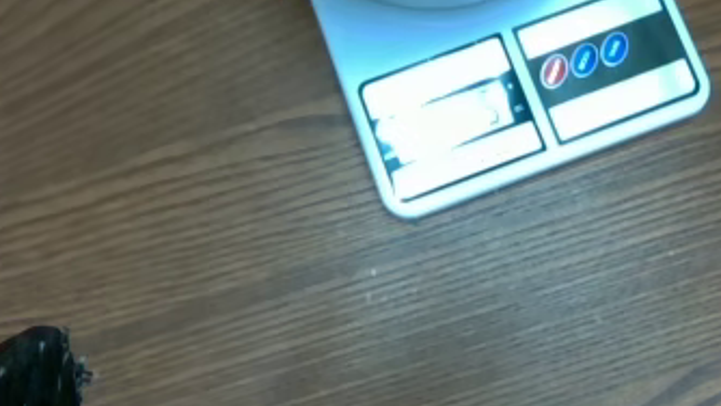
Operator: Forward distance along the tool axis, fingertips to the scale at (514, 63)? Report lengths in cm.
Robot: 21.7 cm
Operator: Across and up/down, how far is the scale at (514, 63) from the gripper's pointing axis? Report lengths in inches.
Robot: 1.6 in to the right; 1.6 in down
